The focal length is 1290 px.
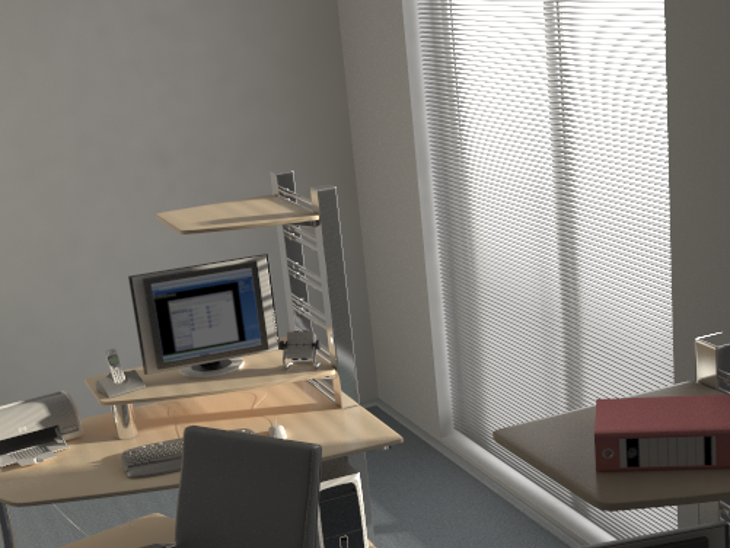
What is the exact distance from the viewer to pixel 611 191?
454 cm

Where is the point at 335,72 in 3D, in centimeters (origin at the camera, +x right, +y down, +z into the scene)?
(-14, -100, 657)

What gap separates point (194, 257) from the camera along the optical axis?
6480 millimetres

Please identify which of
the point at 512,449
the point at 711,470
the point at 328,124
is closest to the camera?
the point at 711,470

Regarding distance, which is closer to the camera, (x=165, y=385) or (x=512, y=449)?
(x=512, y=449)

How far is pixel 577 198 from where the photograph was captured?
4768 millimetres

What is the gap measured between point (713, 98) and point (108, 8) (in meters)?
3.26

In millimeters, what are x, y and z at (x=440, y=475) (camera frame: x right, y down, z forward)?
(353, 941, 5967)

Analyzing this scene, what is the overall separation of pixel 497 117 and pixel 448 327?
4.04 feet

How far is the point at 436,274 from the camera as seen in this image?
6.10 m

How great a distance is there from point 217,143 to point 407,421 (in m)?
1.69

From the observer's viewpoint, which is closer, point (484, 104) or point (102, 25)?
point (484, 104)

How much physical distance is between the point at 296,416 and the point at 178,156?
1990mm

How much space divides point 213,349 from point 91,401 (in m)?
1.76

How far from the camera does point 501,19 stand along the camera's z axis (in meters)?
5.34

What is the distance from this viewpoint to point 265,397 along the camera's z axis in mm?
5067

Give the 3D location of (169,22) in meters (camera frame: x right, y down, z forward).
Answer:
(-0.91, -1.17, 6.22)

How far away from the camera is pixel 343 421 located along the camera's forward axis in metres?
4.71

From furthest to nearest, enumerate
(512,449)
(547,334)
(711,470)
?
(547,334) > (512,449) > (711,470)

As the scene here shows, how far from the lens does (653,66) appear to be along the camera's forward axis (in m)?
4.18

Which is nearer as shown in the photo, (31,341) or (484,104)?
(484,104)

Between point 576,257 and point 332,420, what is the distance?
111 cm

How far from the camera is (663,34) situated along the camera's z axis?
4111 millimetres
